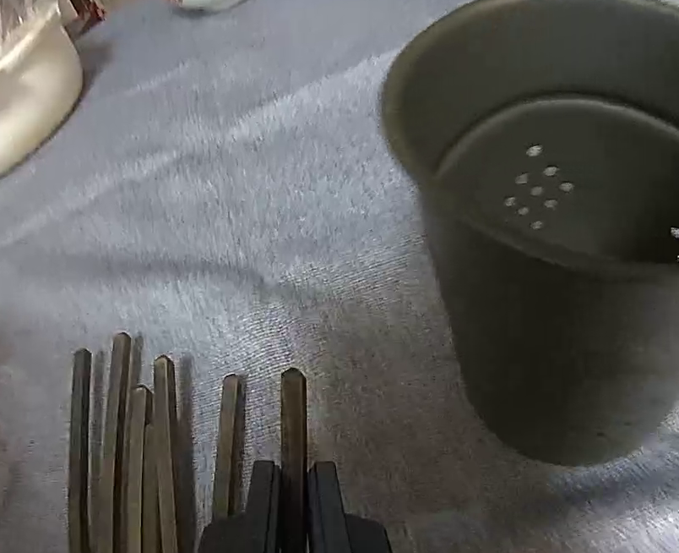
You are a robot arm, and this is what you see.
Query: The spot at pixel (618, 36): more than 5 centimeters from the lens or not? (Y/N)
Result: Y.
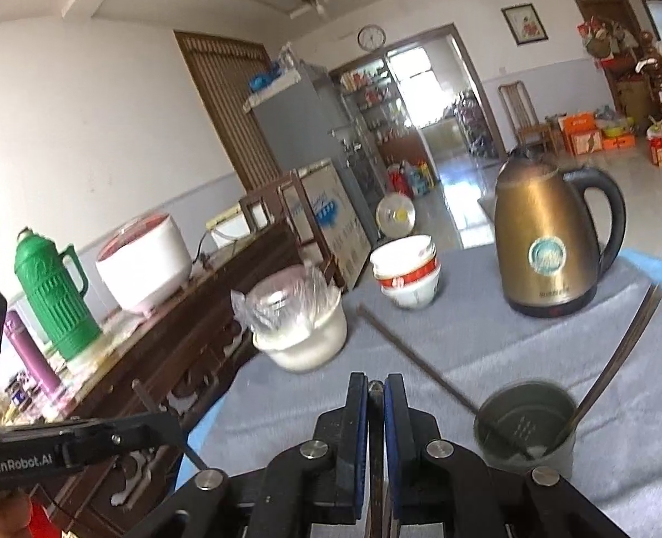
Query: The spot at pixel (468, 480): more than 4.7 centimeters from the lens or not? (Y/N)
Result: Y.
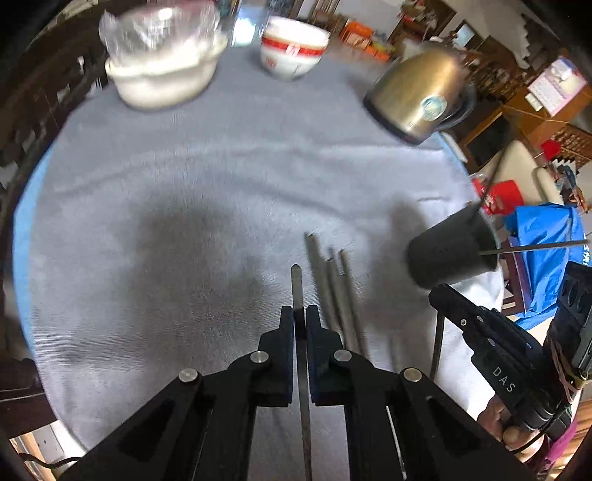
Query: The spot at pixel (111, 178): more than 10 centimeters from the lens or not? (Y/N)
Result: Y.
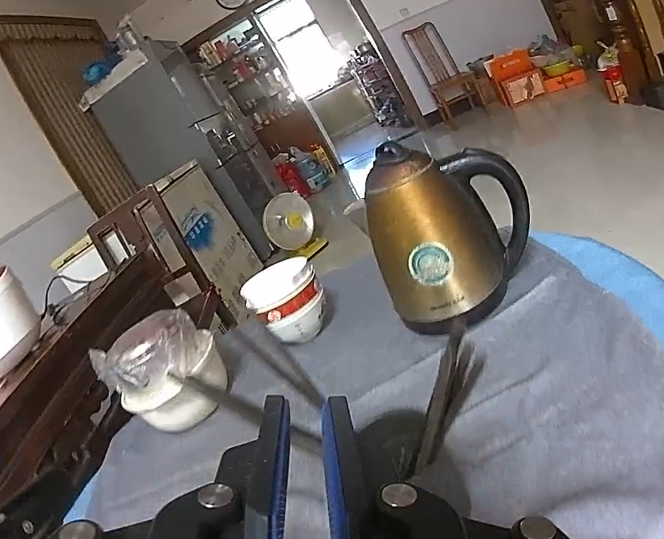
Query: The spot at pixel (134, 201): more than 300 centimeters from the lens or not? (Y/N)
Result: N.
